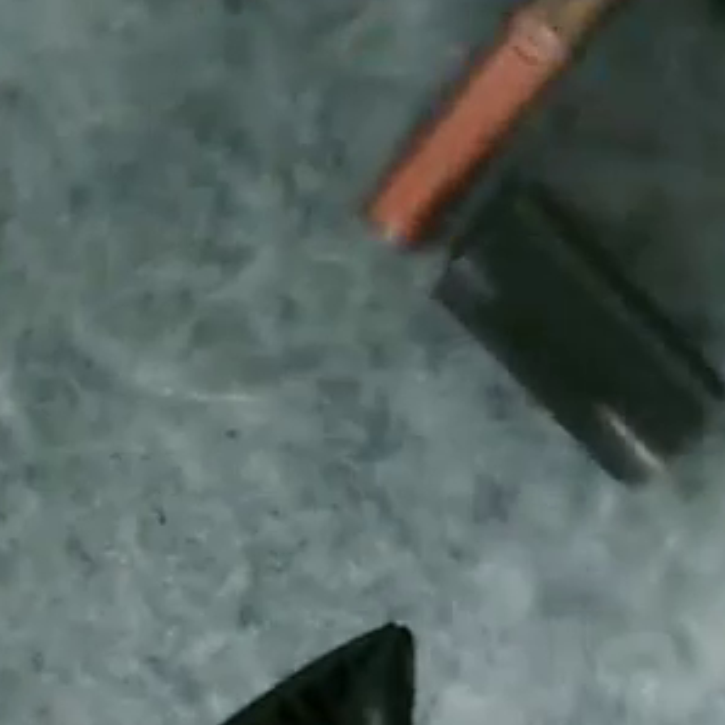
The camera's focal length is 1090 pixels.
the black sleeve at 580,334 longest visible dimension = 3.6 cm
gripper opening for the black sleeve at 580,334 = 1.7 cm
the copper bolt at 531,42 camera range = 12.4 cm
